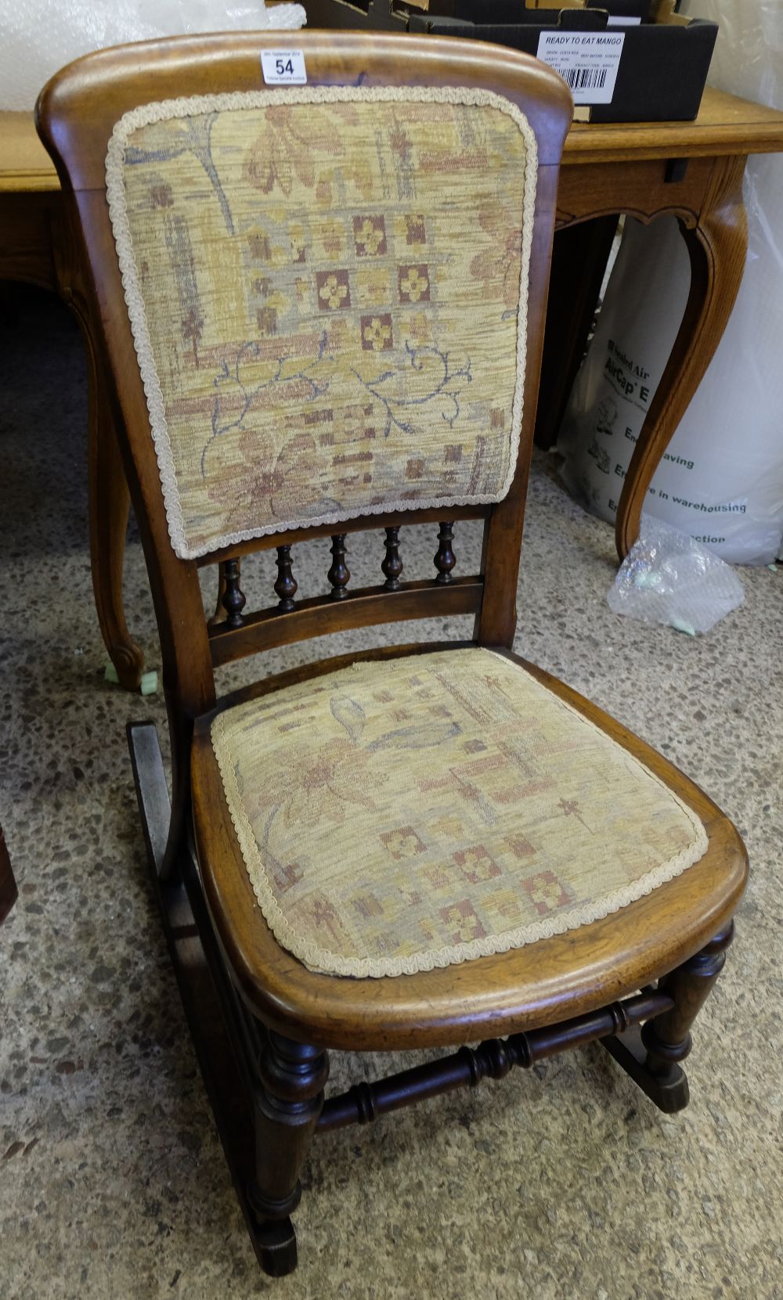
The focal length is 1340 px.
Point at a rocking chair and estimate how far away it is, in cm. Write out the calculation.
Location: (356, 423)
Edge pixels: (265, 41), (448, 1087)
Apparent size = √((448 − 265)² + (1087 − 41)²) = 1062 px
Actual size ≈ 85.5 cm
Depth = focal length × actual size / apparent size = 1340 × 85.5 / 1062 = 107.9 cm
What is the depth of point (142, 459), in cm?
105.4
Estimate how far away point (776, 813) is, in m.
1.68
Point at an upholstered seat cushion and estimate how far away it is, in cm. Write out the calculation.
Location: (438, 812)
Edge pixels: (228, 800), (704, 831)
Apparent size = √((704 − 228)² + (831 − 800)²) = 477 px
Actual size ≈ 38.6 cm
Depth = focal length × actual size / apparent size = 1340 × 38.6 / 477 = 108.4 cm
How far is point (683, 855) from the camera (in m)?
1.07
